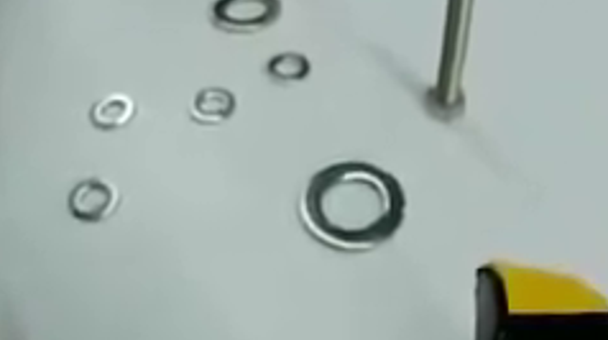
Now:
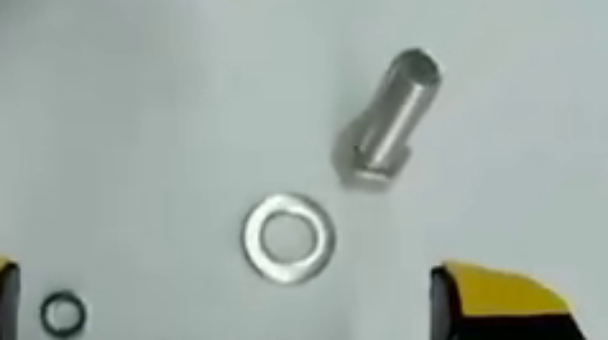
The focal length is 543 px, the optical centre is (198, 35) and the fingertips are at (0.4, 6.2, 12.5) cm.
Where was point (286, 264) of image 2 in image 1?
[248, 22]
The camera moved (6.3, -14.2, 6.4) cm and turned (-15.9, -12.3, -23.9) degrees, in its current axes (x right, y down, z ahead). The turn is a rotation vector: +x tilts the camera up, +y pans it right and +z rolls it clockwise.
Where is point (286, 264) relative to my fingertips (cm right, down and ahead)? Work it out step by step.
Match in image 1: (248, 22)
Lens distortion: noticeable, but triangulation still works here
With the camera's turn undone = (248, 22) rotated by (15.9, 12.3, 23.9) degrees = (406, -84)
Parallax in y = -84 - 264 = -348 px
Pixels from centre = -84 - 35 = -119 px
Depth = (focal length · move down - pixels from centre · move ahead) / parallax = (543 · (-14.2) - (-119) · 6.4) / (-348) = (-7710.6 - (-761.6)) / (-348) = -6949 / (-348) = 20.0 cm
Right of the camera ≈ 3.5 cm
Down from the camera ≈ 9.1 cm
Offset = (right, down, depth) - fingertips = (3.5, 9.1, 20.0) - (0.4, 6.2, 12.5) = (3.1, 2.9, 7.5) cm
Would closing now pinch that exact spot? no
